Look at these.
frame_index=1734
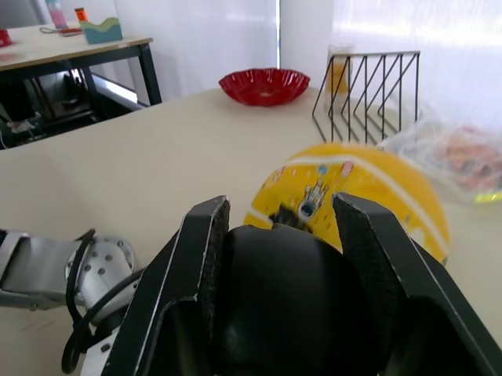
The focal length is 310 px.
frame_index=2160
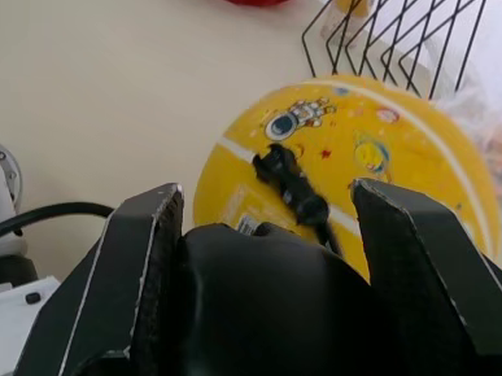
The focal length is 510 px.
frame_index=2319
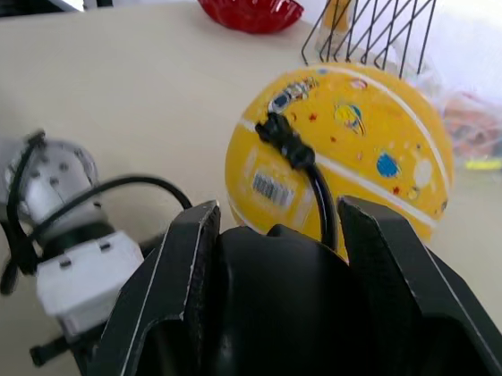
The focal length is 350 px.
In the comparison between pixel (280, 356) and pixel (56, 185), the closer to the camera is pixel (280, 356).
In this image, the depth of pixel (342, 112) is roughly 219 mm.
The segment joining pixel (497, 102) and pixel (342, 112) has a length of 500 mm.
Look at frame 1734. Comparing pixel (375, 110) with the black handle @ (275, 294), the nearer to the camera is the black handle @ (275, 294).
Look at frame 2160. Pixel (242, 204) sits 254 mm from the camera.
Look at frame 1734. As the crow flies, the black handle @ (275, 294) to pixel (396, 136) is 475 mm.
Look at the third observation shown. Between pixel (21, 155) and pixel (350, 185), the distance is 214 mm.
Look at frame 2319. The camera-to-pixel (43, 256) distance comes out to 226 mm.
